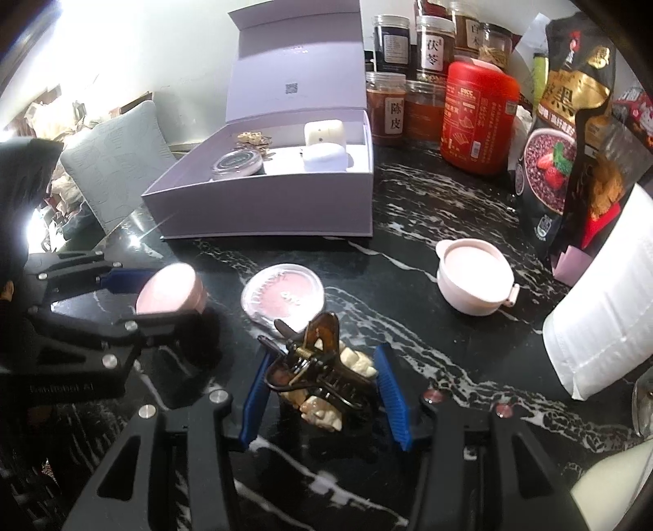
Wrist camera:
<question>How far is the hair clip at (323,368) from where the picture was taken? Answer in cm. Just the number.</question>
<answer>9.2</answer>
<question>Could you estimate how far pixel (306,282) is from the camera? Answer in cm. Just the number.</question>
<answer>16.7</answer>
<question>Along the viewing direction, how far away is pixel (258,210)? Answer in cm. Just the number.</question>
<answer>19.8</answer>
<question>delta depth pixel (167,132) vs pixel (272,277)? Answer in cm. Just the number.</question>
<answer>67.5</answer>
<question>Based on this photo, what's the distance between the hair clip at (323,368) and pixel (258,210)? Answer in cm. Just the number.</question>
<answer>15.1</answer>
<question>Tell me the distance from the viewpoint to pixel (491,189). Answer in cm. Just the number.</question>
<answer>25.2</answer>
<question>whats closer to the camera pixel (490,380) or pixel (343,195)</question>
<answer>pixel (490,380)</answer>
